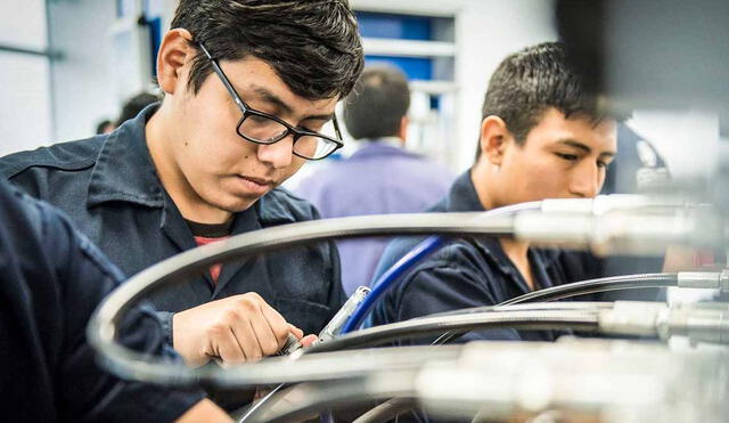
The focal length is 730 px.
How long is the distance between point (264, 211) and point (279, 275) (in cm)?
11

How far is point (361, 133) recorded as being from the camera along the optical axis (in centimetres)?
210

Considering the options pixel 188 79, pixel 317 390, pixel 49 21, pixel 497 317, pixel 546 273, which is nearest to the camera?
pixel 317 390

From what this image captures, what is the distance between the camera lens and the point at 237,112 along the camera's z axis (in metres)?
0.97

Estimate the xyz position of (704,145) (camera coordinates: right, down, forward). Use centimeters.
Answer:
(22, -4, 47)

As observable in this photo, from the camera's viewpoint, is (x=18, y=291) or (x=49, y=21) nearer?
(x=18, y=291)

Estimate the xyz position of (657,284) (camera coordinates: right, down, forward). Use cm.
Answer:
(29, 7, 71)

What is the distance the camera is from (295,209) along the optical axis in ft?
4.04

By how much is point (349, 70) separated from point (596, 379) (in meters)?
0.77

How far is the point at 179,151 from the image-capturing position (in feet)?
3.35

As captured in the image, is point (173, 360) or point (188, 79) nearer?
point (173, 360)

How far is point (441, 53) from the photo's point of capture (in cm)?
427

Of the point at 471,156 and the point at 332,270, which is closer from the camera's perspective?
the point at 332,270

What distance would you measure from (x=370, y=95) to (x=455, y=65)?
7.81ft

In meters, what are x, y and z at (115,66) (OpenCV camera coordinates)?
(-1.42, -0.82, 4.14)

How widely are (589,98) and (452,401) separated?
12.0 inches

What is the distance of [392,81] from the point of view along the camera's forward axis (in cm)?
206

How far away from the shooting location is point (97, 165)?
1038 millimetres

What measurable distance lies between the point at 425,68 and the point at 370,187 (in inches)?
104

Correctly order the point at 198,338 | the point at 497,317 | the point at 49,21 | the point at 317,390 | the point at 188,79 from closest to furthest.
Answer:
the point at 317,390
the point at 497,317
the point at 198,338
the point at 188,79
the point at 49,21

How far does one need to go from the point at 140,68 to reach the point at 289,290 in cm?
302

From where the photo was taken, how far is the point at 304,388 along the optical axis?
1.79 feet

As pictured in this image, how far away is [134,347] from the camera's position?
0.60 m
